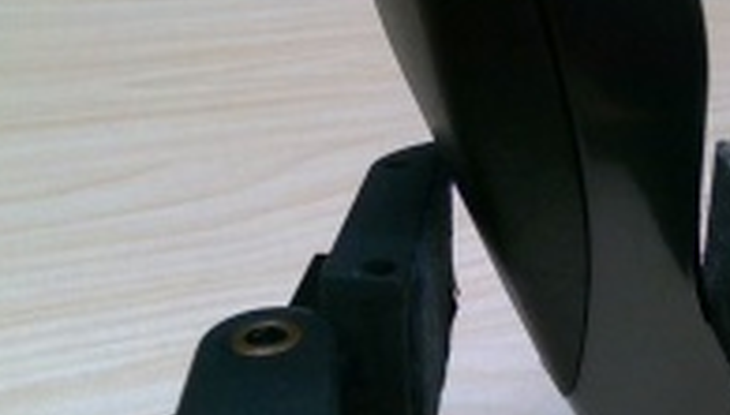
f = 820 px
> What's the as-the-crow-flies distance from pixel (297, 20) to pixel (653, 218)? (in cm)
33.5
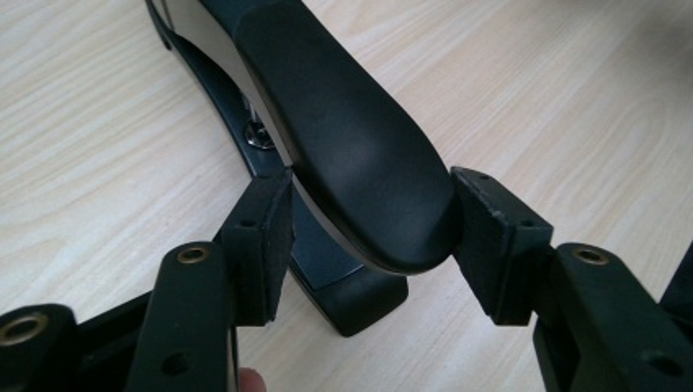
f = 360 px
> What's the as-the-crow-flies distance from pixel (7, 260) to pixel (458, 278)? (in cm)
21.5
